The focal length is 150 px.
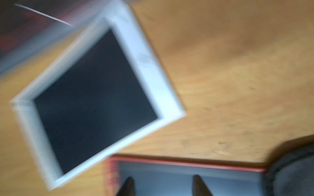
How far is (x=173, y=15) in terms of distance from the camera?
0.588 ft

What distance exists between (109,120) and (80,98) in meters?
0.058

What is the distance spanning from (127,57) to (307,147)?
209mm

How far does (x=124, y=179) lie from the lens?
0.209m

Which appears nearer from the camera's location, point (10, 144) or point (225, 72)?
point (225, 72)

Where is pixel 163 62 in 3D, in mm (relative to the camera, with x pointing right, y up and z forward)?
(8, 41, 185)

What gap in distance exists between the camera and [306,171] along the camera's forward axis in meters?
0.137

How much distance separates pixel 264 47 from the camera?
0.499 feet

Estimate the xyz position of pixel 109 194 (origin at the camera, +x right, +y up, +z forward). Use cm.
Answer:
(-6.9, -13.1, 21.9)

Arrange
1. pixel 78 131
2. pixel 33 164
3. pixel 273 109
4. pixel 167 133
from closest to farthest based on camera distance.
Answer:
pixel 273 109
pixel 167 133
pixel 78 131
pixel 33 164

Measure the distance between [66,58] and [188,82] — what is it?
18.5 cm

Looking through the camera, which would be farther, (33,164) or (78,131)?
(33,164)

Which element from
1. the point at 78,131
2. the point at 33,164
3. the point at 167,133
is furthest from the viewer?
the point at 33,164

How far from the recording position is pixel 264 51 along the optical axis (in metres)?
0.152

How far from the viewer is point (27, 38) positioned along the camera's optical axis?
0.255 m

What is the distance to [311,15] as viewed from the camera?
139 millimetres

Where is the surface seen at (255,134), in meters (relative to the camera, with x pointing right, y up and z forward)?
(0.103, -0.035, 0.158)

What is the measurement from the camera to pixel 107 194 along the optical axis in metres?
0.220

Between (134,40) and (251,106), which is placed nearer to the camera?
(251,106)

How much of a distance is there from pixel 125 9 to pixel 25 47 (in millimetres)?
197

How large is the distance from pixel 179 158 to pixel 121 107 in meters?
0.096

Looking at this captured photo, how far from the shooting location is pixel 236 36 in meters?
0.159

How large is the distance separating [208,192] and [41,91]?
0.283m
